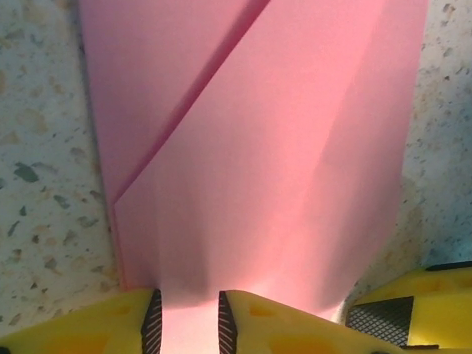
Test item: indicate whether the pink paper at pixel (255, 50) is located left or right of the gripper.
right
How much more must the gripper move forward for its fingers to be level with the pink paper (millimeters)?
~23 mm
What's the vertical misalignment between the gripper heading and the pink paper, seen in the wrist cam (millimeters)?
56 mm up
